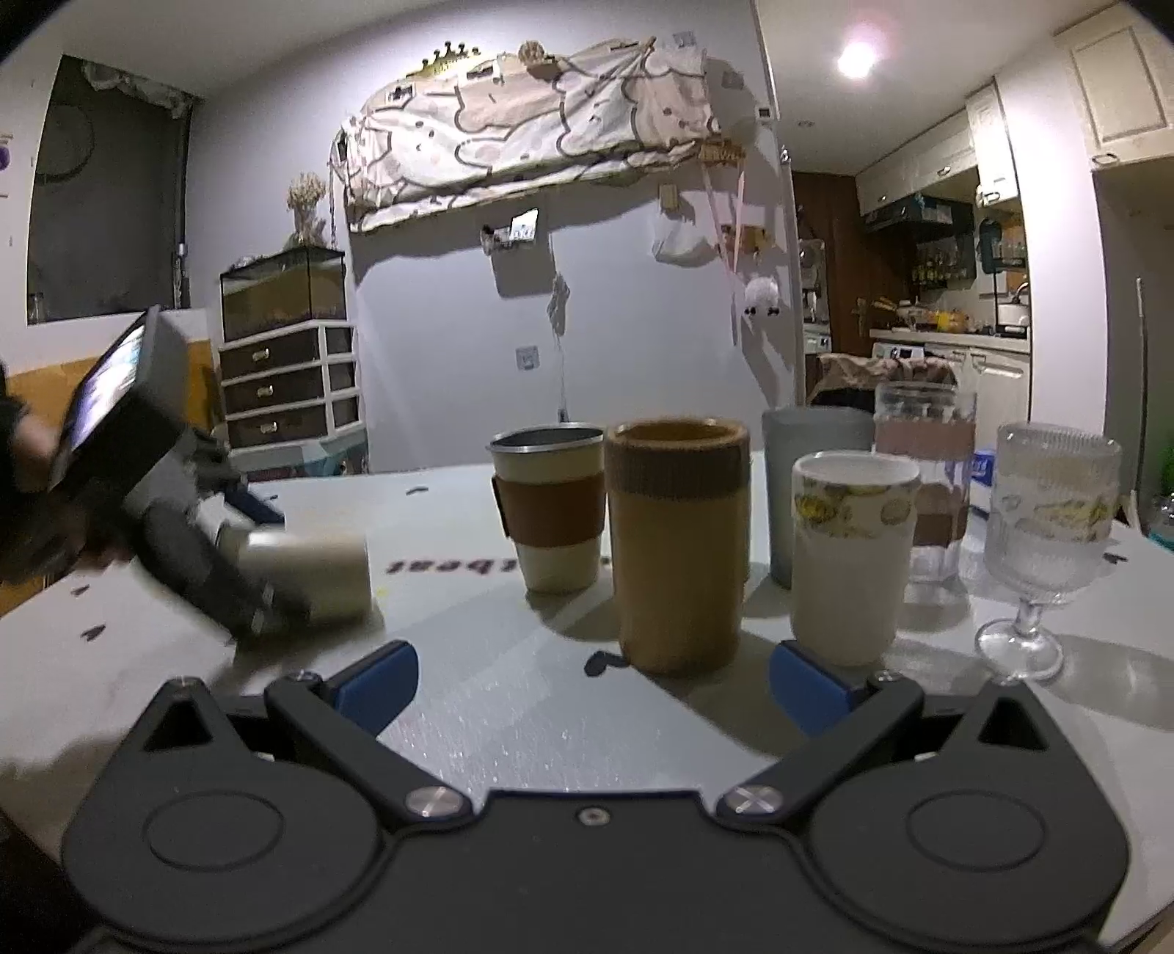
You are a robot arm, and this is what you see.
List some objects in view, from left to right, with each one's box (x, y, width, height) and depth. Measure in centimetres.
- drawer cabinet: [220, 328, 100, 54], 108.2 cm
- glass tank: [221, 246, 125, 96], 107.0 cm
- drawer cabinet: [224, 366, 100, 49], 110.9 cm
- drawer cabinet: [228, 404, 100, 44], 113.3 cm
- patterned fabric cover: [332, 38, 386, 194], 106.6 cm
- brown cup: [605, 418, 145, 256], 23.2 cm
- white plush toy: [743, 276, 37, 44], 114.3 cm
- gray cup: [762, 407, 112, 182], 30.5 cm
- white cup: [791, 451, 129, 215], 21.4 cm
- patterned fabric cover: [808, 353, 150, 48], 117.2 cm
- drawer cabinet: [856, 112, 121, 104], 167.4 cm
- clear glass cup: [875, 382, 101, 201], 29.2 cm
- drawer cabinet: [966, 84, 52, 122], 134.7 cm
- drawer cabinet: [970, 349, 60, 100], 162.0 cm
- clear glass cup: [976, 423, 145, 257], 17.5 cm

